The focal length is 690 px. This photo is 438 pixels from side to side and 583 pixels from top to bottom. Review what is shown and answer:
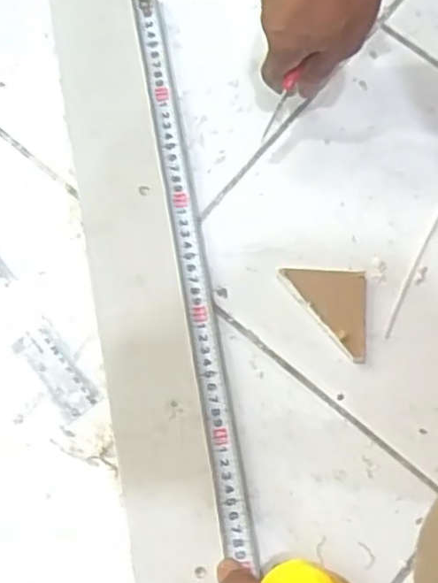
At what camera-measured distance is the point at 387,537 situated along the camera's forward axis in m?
0.51

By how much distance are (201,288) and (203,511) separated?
0.569 ft

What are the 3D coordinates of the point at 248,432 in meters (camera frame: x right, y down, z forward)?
(0.023, 0.109, 0.527)

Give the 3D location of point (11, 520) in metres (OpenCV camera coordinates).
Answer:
(-0.156, 0.173, 0.507)

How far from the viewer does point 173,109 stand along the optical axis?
599mm

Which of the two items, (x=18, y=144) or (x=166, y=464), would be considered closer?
(x=166, y=464)

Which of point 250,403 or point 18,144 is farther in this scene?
point 18,144

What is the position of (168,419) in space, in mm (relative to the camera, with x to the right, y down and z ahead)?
(-38, 98, 520)

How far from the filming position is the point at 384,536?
1.665ft

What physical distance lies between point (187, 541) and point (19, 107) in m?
0.39

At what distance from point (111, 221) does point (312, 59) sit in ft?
0.66

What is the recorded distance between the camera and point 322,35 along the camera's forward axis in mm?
499

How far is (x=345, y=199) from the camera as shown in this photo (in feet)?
1.91

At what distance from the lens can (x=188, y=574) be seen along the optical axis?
1.607 ft

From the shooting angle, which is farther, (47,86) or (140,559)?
(47,86)

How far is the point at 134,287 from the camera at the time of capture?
0.55 m

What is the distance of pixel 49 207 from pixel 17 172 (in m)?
0.04

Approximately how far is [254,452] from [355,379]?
0.326 ft

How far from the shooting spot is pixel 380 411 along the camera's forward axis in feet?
1.76

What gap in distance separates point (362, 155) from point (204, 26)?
0.594ft

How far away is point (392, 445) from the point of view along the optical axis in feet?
1.73
